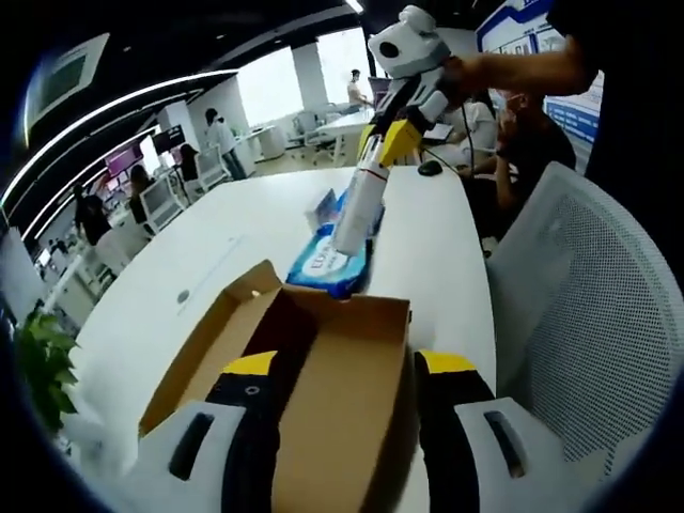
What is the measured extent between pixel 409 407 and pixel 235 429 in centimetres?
22.8

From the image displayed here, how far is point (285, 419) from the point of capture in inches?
8.22

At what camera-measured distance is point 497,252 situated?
1.098 feet

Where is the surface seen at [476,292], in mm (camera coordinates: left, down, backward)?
(-198, 60, -313)

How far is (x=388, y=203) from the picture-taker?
56.1cm

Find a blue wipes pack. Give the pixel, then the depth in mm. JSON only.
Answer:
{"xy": [326, 264], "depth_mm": 364}

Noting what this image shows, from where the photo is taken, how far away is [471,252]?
381 millimetres

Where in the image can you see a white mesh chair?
(577,309)

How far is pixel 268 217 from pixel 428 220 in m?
0.43

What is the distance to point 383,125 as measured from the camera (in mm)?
214

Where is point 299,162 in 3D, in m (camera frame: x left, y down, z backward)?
(0.907, -1.645, -3.782)

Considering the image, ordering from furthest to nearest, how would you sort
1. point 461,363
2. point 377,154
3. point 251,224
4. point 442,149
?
1. point 442,149
2. point 251,224
3. point 377,154
4. point 461,363

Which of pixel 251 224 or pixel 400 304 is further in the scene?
pixel 251 224

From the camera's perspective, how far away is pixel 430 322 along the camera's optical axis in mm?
292

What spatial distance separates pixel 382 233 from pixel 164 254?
2.334 feet

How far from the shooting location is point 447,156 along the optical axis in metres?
1.60

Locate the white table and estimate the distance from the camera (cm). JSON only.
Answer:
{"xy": [214, 257], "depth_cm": 50.5}

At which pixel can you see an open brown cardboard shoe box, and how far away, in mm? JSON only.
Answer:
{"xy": [321, 353], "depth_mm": 279}

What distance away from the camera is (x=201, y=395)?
208 mm

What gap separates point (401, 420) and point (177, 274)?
0.60 m

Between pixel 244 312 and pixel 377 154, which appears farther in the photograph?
pixel 244 312
